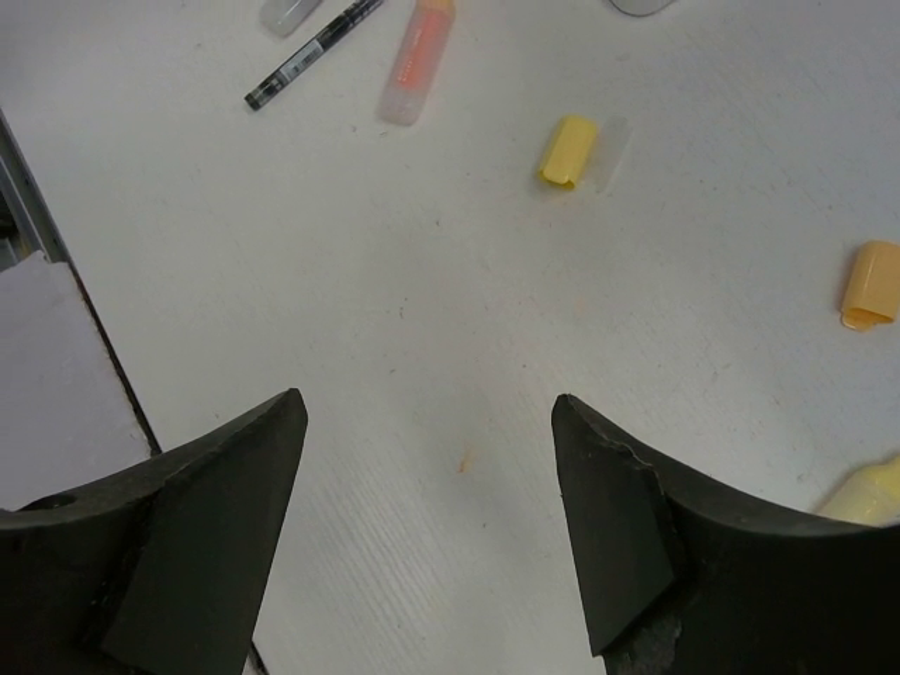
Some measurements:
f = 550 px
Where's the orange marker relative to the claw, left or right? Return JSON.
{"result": "left"}
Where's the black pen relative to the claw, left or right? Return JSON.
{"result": "left"}
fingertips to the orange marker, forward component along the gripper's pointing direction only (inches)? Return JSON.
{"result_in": 10.4}
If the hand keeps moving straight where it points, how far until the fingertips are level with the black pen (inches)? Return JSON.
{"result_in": 11.2}
